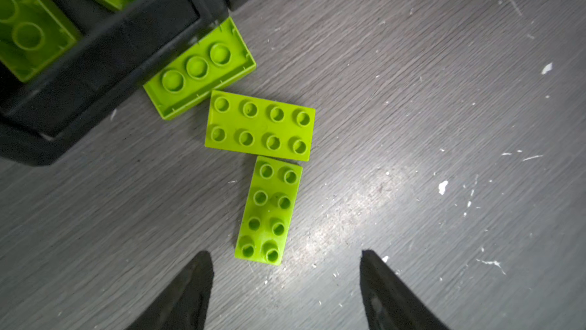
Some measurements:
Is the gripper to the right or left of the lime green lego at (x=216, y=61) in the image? Right
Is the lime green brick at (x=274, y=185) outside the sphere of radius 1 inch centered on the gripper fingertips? Yes
